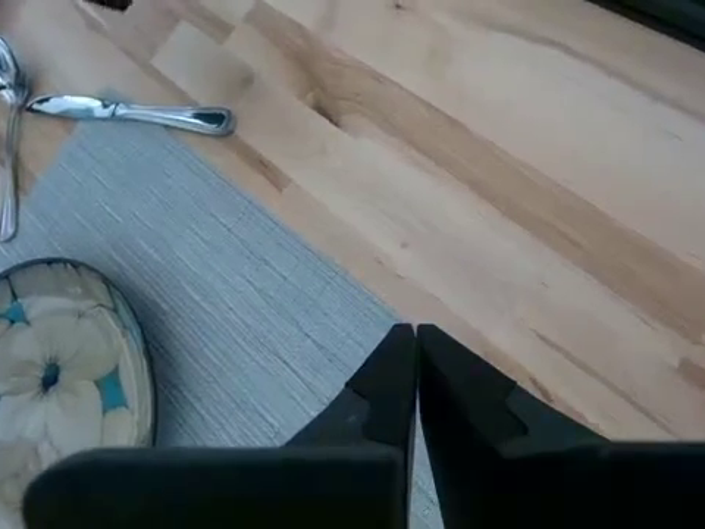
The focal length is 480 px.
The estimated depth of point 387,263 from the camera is 27.5 centimeters.
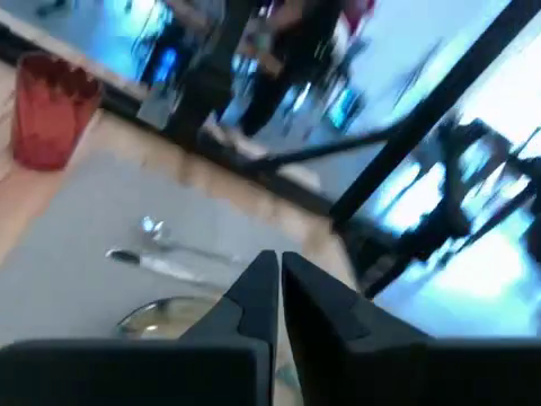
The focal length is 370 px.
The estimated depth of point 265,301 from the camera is 7.1 centimeters.
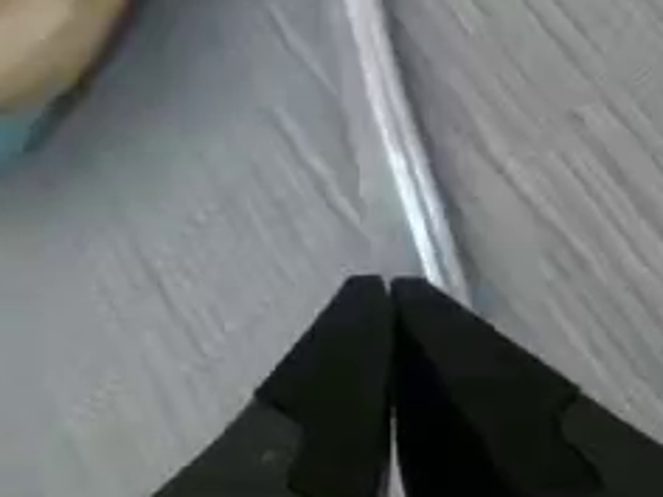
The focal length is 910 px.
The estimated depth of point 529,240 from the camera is 16.4 centimeters.
